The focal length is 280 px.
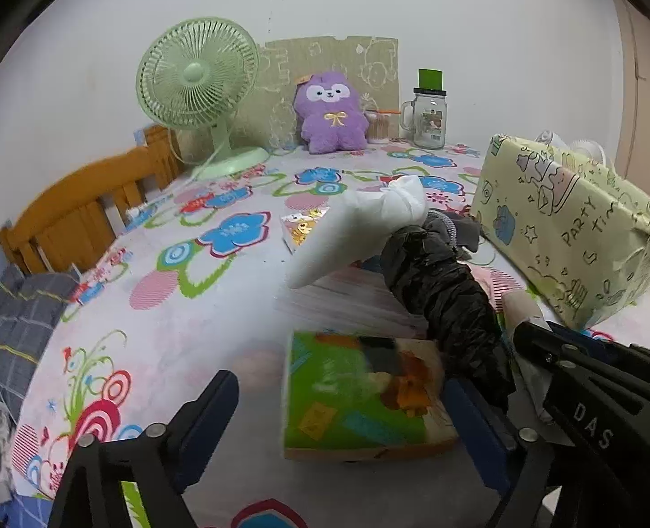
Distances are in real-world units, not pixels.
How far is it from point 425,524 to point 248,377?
0.120 metres

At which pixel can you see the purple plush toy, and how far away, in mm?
[331, 113], 501 mm

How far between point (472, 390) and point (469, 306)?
40mm

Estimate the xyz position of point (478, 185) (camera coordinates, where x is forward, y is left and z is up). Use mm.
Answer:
(225, -141, 77)

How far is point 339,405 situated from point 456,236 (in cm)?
15.3

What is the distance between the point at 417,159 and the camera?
18.48 inches

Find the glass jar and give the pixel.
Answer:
[428,118]

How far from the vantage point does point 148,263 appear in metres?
0.260

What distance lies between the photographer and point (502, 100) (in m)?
0.586

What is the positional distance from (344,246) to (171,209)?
1.178ft

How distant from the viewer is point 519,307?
14.1cm

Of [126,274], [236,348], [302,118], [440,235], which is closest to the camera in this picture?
[236,348]

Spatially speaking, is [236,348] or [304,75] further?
[304,75]

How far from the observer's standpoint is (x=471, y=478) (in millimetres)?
83

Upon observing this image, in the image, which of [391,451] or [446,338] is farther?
[446,338]

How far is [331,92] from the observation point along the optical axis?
19.90 inches

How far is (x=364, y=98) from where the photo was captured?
0.595 metres

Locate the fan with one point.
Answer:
(198, 77)

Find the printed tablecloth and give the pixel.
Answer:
[166,307]

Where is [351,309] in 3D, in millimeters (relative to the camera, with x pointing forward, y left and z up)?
(178, -17, -29)

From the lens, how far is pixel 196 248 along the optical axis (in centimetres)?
26.9
